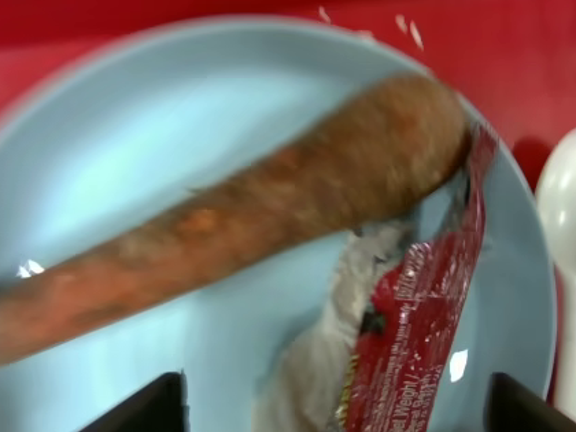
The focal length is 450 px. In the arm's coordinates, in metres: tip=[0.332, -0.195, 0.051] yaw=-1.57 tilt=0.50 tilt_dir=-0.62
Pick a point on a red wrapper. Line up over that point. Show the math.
Red wrapper: pixel (414, 349)
Spot straight below the gripper: (287, 331)
Gap right in the image ≈ 0.026 m
Gap up in the image ≈ 0.004 m
Image right, in the arm's axes = (cos(yaw), sin(yaw)) = (cos(-1.57), sin(-1.57)) = (0.001, -1.000)
Image up, in the arm's axes = (-sin(yaw), cos(yaw)) = (1.000, 0.001)
Move = gap right * image right + gap up * image up = 0.026 * (0.001, -1.000) + 0.004 * (1.000, 0.001) = (0.004, -0.026) m
Target = tip + move = (0.332, -0.195) + (0.004, -0.026) = (0.336, -0.221) m
Length of the move = sqrt(0.004^2 + (-0.026)^2) = 0.026 m
Already lined up (within 0.02 m)? 0.026 >= 0.02, so no
